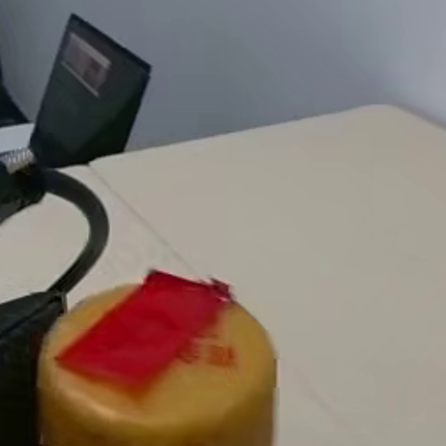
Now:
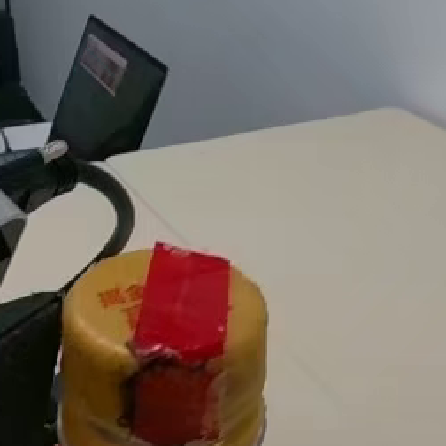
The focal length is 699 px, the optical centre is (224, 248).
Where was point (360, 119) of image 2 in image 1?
[349, 116]
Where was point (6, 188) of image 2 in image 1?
out of view
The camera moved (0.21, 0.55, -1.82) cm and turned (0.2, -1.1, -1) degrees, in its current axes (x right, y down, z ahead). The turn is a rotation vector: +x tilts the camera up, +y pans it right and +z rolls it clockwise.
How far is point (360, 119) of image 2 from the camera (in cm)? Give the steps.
Match in image 1: (349, 116)
Lens distortion: small
With the camera's turn undone = (349, 116) rotated by (-0.2, 1.1, 1) degrees = (365, 120)
Parallax in x = 365 − 360 = 5 px, too small to triangulate
Estimated depth ≈ 82.1 cm
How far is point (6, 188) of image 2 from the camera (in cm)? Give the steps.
Match in image 1: out of view, so can't triangulate
Estimated depth ≈ 14.7 cm
